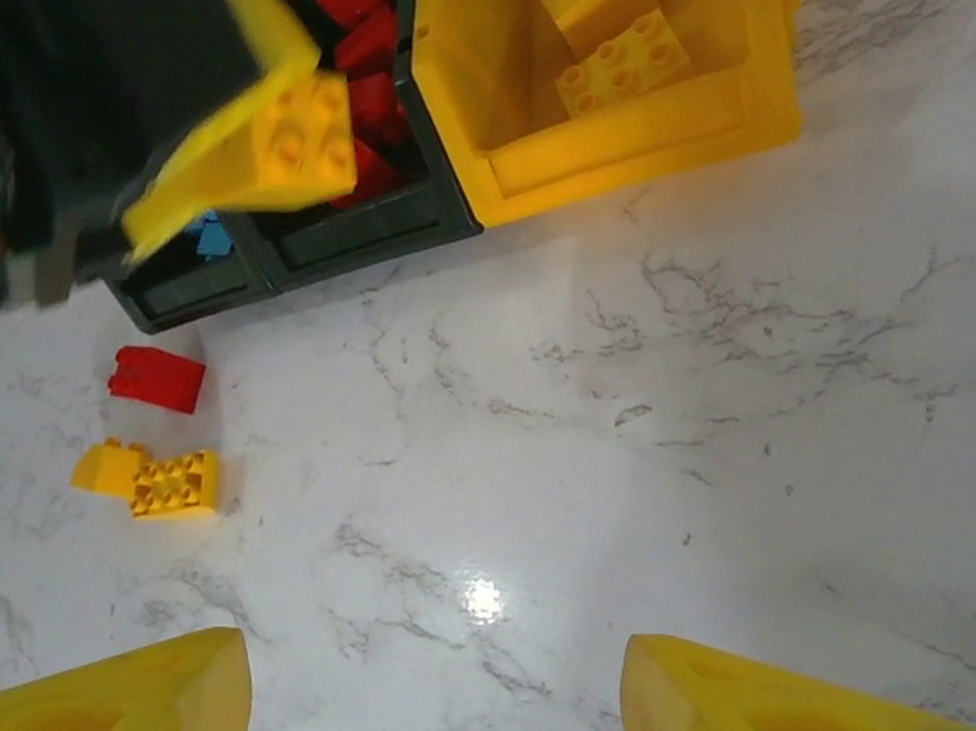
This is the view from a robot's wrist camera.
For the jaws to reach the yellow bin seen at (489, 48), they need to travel 2 cm to the right, 8 cm up and 26 cm forward.
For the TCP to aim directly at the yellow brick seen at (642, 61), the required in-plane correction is 8 cm to the right and 8 cm up.
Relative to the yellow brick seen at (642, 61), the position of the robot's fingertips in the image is lower.
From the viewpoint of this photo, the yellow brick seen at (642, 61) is 27 cm away.
